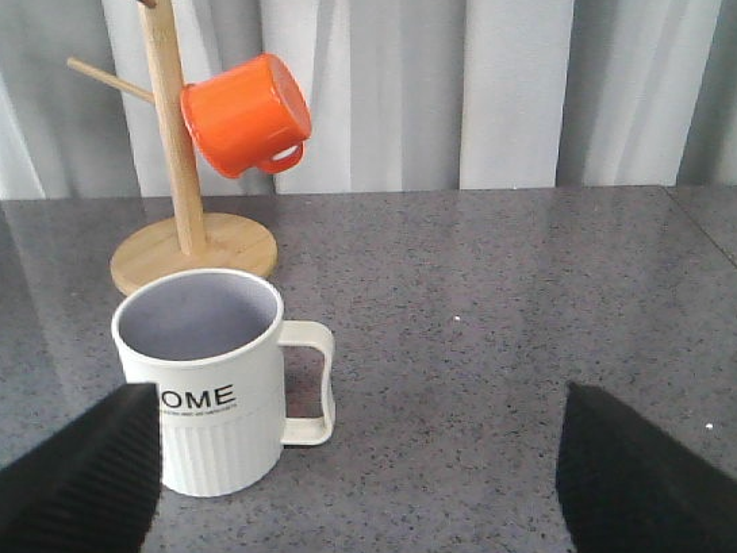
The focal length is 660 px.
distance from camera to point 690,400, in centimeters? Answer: It's about 41.8 centimeters away.
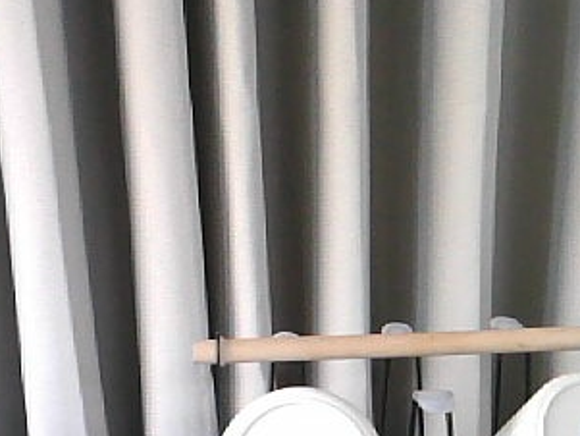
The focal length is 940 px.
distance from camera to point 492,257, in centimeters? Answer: It's about 65.0 centimeters away.
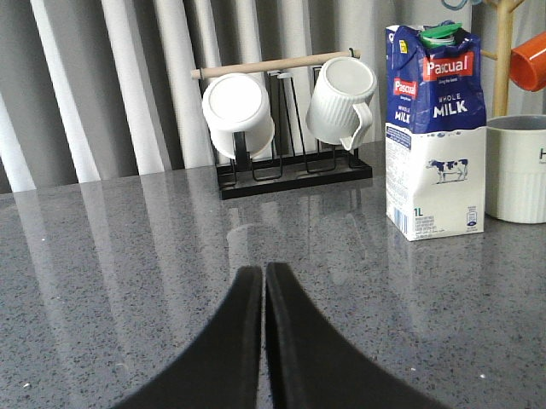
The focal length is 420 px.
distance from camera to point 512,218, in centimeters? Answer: It's about 43.4 centimeters away.
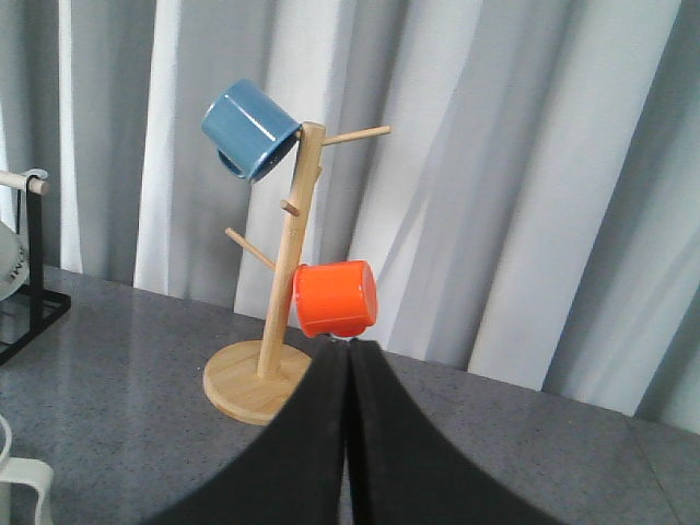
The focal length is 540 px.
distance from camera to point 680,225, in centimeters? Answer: It's about 58.5 centimeters away.
